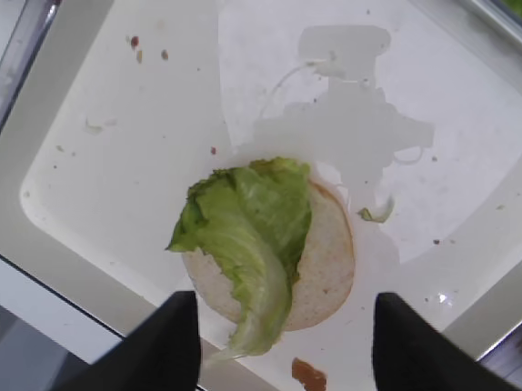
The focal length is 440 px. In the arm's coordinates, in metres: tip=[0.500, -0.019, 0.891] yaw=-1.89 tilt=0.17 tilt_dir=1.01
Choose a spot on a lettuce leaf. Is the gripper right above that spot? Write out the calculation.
Lettuce leaf: pixel (246, 214)
Where the gripper would land: (319, 203)
Offset right in the picture ≈ -0.028 m
Offset up in the picture ≈ 0.003 m
Picture right, in the arm's axes = (cos(yaw), sin(yaw)) = (cos(-1.89), sin(-1.89)) = (-0.314, -0.949)
Picture up, in the arm's axes = (-sin(yaw), cos(yaw)) = (0.949, -0.314)
Move = offset right × picture right + offset up × picture up = -0.028 × (-0.314, -0.949) + 0.003 × (0.949, -0.314) = (0.012, 0.026) m
Target = tip + move = (0.500, -0.019) + (0.012, 0.026) = (0.512, 0.007) m
Length of the move = √(0.012² + 0.026²) = 0.029 m
Lined up (within 0.02 m)? 0.029 ≥ 0.02, so no
